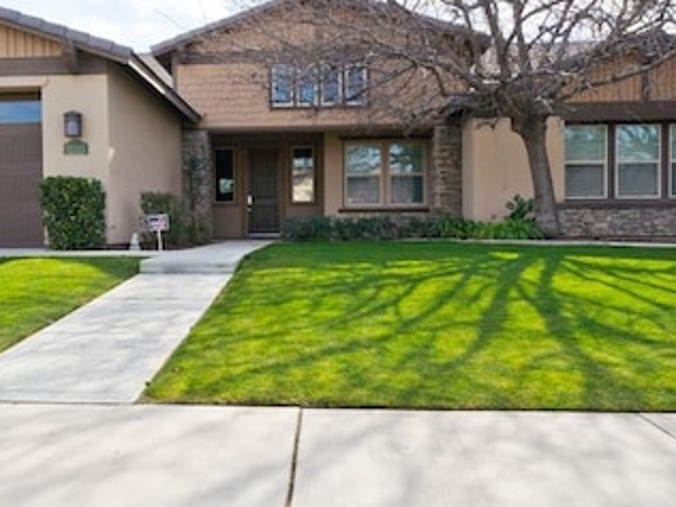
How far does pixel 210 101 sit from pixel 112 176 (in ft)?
16.3

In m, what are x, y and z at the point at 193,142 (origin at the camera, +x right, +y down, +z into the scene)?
(-3.47, -2.66, 16.23)

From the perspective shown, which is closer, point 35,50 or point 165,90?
point 35,50

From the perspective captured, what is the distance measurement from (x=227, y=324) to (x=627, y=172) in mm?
12683

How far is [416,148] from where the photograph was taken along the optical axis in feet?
56.0

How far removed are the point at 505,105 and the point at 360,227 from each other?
3.90m

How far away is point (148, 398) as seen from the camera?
13.8 feet

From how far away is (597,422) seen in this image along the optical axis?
4.02 meters

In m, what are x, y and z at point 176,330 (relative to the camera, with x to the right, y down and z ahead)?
(-1.43, 0.67, 5.97)

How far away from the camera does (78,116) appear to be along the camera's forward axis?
1114 centimetres

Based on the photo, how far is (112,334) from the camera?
580 cm

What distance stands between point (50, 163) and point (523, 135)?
9.03 m

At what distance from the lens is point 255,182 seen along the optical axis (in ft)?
57.4

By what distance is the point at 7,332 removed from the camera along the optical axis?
5.64 m

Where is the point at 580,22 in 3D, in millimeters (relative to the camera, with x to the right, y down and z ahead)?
(4254, -4115, 12865)

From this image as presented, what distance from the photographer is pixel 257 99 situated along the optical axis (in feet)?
51.9

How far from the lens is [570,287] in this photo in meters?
7.96

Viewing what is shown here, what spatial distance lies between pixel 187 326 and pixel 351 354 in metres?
1.71

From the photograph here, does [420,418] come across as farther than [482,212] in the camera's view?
No

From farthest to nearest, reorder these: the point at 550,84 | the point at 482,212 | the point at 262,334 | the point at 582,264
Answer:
the point at 482,212 > the point at 550,84 > the point at 582,264 > the point at 262,334

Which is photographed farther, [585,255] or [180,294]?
[585,255]

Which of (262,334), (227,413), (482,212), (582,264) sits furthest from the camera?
(482,212)

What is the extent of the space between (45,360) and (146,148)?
9.06 meters
